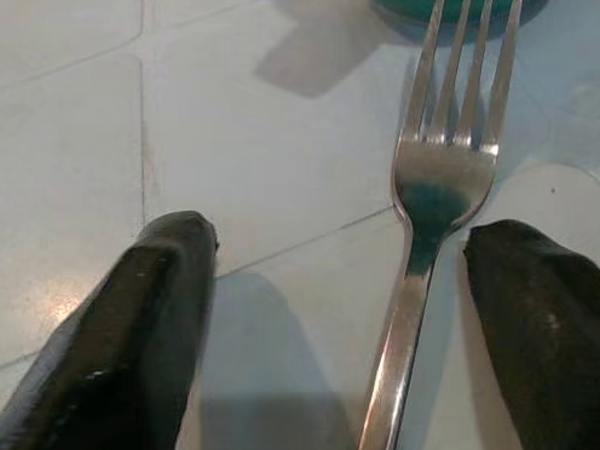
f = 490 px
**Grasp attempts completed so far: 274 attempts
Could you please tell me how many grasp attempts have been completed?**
274 attempts

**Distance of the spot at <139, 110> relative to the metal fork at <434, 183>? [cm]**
Looks like 9.4 centimetres.

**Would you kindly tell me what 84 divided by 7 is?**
It is 12.

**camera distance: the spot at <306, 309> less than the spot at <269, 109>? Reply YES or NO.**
YES

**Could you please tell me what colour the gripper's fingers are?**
The gripper's fingers are black.

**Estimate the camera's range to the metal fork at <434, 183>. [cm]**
Around 11.1 centimetres.

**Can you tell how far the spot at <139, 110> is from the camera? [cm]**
That's 15.1 centimetres.

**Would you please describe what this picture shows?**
A metal fork lies on a pale surface marked with lines, between two dark gripper fingers, with part of a green object at the top edge.

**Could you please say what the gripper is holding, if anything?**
The gripper does not appear to be holding anything, as its fingers are open.

